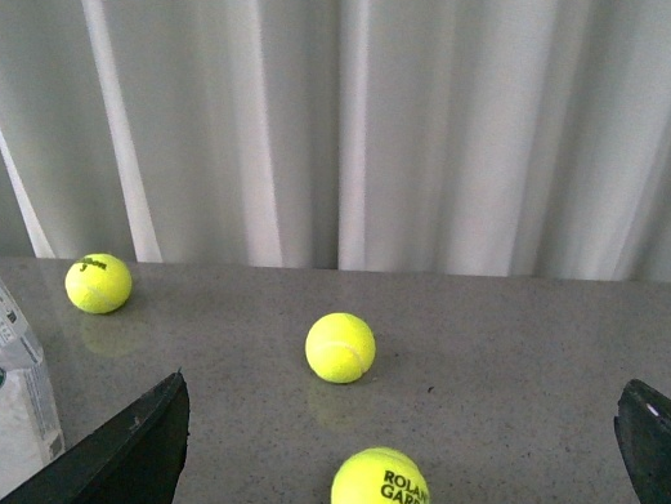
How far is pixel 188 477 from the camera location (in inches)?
16.07

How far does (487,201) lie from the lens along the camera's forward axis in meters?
0.660

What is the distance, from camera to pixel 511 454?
0.431 meters

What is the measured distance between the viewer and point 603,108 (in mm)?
621

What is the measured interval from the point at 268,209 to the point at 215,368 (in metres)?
0.237

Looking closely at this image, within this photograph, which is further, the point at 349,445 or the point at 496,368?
the point at 496,368

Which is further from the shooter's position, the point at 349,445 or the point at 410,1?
the point at 410,1

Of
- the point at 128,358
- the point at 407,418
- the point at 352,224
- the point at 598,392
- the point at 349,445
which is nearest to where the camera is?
the point at 349,445

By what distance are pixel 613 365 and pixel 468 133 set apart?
317 mm

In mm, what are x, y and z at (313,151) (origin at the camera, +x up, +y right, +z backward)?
(129, -28, -669)

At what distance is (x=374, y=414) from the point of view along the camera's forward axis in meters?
0.472

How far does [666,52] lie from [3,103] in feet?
2.487

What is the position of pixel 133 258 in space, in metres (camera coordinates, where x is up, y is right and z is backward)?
(-0.010, -0.296, -0.761)

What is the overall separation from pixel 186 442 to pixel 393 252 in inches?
24.87

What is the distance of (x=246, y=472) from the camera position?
41.3 cm

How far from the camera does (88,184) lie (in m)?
0.720

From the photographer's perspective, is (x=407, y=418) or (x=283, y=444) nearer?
(x=283, y=444)

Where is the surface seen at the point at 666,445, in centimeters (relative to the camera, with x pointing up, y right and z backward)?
(-3.2, 5.5, -8.1)

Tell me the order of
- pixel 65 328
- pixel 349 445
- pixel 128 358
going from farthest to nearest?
pixel 65 328 > pixel 128 358 > pixel 349 445

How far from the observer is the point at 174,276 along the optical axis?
704 millimetres

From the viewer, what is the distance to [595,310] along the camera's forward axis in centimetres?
63.7

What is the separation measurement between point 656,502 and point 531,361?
1.623ft

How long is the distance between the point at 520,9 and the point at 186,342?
0.507 m
